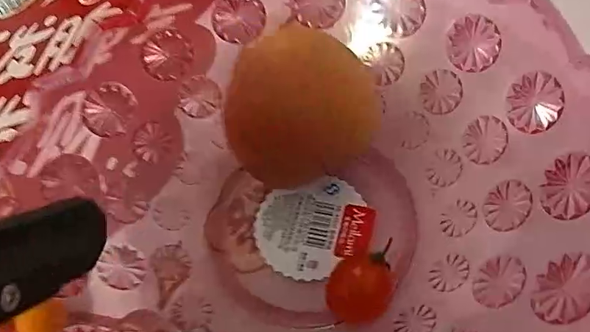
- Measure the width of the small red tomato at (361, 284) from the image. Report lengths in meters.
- 0.03 meters
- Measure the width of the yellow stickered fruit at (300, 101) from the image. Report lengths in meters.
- 0.07 meters
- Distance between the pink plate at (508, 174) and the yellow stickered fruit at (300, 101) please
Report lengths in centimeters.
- 9 centimeters
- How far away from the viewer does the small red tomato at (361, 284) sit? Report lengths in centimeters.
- 17 centimeters
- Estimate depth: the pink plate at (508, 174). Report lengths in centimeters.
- 18 centimeters
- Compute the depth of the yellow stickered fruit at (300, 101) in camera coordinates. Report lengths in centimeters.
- 18 centimeters
